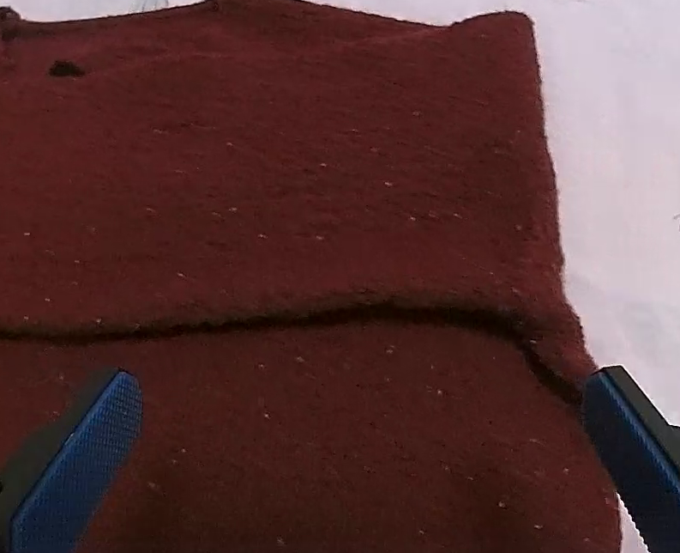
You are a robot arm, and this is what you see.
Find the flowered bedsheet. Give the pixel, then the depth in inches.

I don't see any flowered bedsheet in this image.

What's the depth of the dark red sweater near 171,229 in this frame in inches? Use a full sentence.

Measured from the camera, the dark red sweater near 171,229 is 8.5in away.

